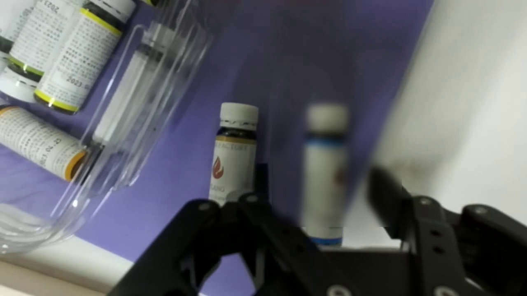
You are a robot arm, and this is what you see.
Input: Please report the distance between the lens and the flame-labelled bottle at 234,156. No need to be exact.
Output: About 16 cm
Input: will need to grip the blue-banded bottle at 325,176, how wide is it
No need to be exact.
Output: About 2 cm
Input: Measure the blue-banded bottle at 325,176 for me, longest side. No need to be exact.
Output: About 7 cm
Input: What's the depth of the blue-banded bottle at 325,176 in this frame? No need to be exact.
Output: About 16 cm
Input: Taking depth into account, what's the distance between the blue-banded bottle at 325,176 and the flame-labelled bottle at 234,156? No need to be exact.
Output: About 5 cm
